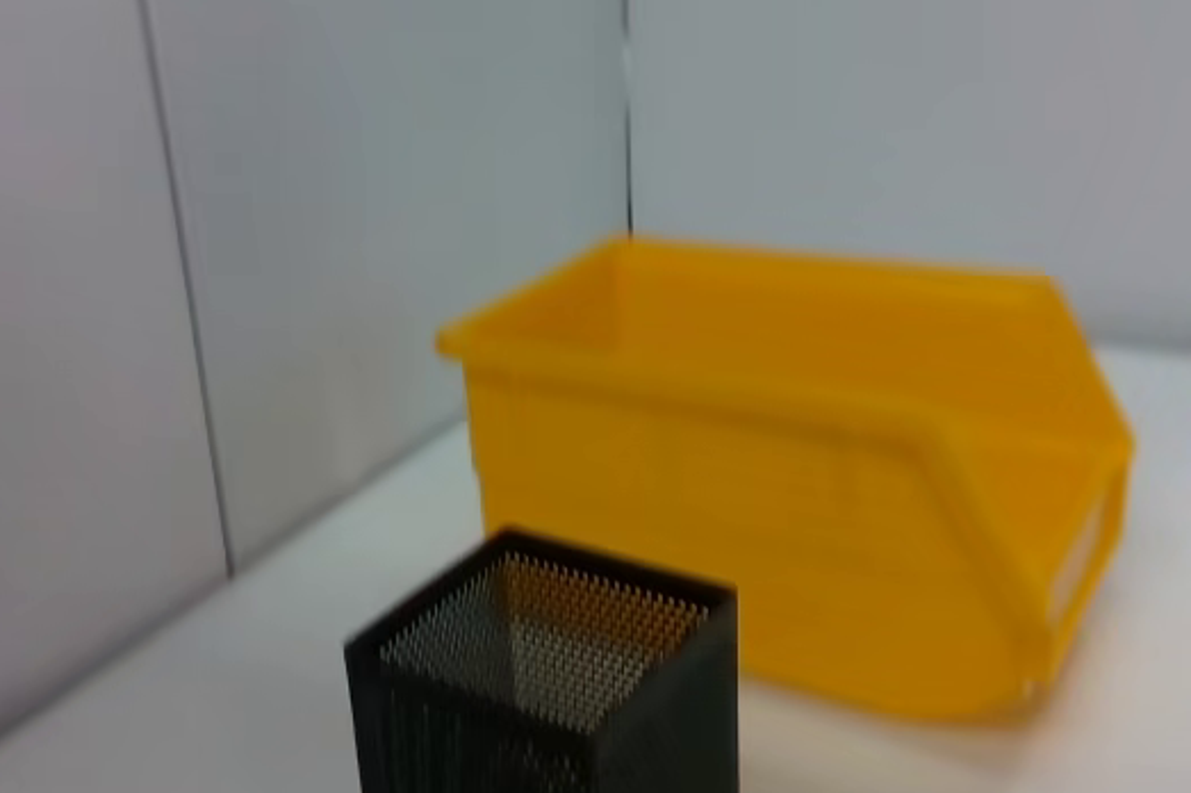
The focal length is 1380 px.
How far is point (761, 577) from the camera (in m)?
0.47
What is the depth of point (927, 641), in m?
0.44
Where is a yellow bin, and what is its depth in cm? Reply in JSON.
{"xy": [884, 447], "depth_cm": 41.8}
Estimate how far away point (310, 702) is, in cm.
51.0
